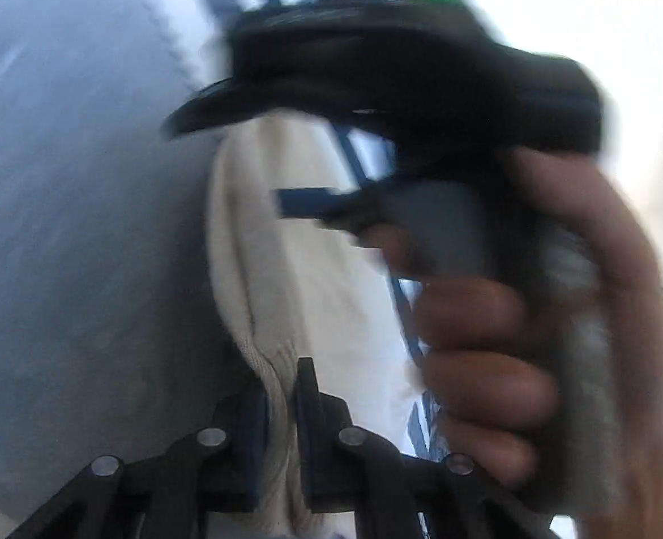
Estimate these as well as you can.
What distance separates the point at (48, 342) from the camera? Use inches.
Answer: 3.2 inches.
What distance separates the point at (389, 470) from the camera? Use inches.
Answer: 2.6 inches.
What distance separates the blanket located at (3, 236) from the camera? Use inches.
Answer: 2.7 inches.
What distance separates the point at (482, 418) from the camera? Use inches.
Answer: 3.2 inches.
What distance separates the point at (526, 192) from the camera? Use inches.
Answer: 3.3 inches.
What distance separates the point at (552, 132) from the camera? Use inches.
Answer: 3.0 inches.
